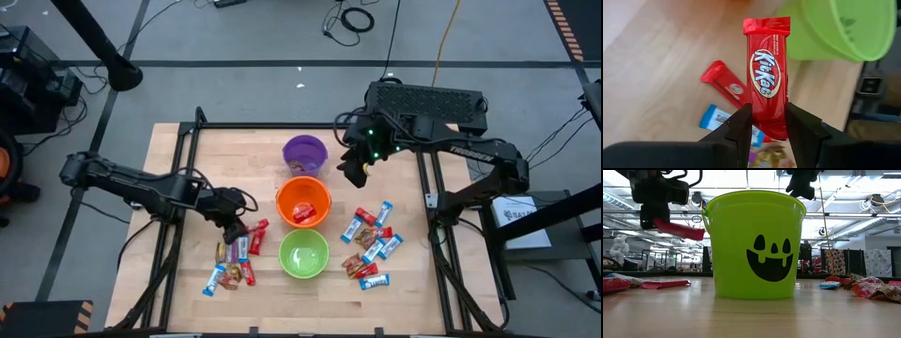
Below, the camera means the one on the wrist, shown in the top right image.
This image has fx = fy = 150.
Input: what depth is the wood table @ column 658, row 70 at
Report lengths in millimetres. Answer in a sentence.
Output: I'd say 176 mm.
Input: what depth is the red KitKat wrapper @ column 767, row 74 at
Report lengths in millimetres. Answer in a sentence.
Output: I'd say 104 mm.
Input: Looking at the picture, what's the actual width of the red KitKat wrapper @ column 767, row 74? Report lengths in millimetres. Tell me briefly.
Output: Around 28 mm, I'd say.
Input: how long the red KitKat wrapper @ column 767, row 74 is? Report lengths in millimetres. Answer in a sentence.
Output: I make the red KitKat wrapper @ column 767, row 74 about 80 mm.
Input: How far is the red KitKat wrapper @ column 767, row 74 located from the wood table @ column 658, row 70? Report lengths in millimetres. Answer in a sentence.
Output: It's about 141 mm.
